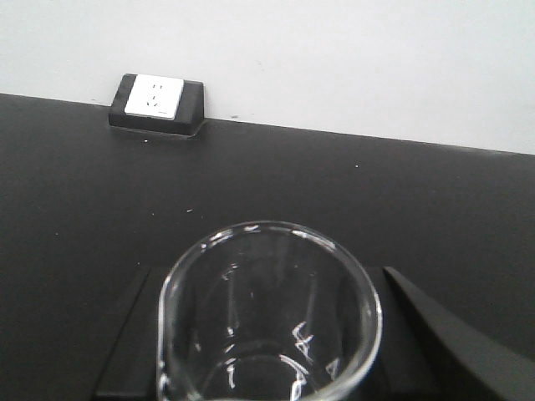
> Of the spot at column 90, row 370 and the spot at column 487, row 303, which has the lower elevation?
The spot at column 487, row 303 is lower.
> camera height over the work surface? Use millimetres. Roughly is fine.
The camera is at 308 mm.
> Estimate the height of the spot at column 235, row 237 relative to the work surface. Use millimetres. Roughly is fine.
It's 234 mm up.
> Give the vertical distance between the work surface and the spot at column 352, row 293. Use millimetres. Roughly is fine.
Its height is 233 mm.
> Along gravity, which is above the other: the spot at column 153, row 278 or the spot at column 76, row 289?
It's the spot at column 153, row 278.
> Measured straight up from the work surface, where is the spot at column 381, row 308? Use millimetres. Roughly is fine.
It's 236 mm up.
